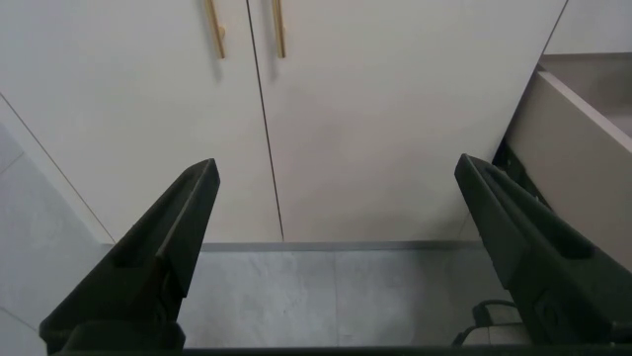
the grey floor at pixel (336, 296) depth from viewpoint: 80.8 cm.
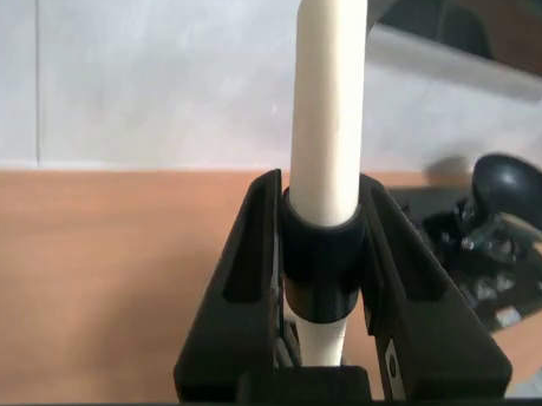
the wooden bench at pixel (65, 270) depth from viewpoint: 55.0 cm.
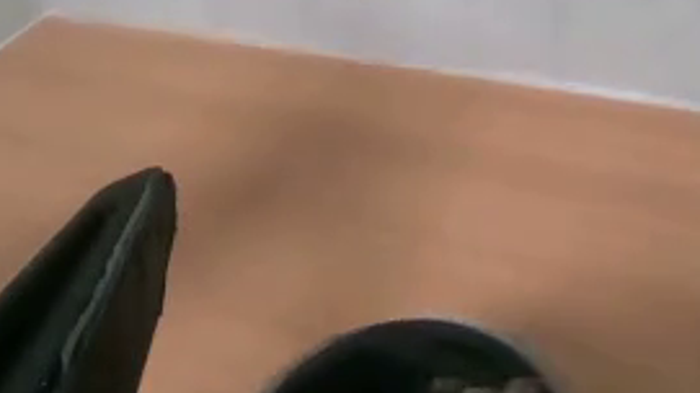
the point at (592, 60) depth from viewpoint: 75.6 cm.
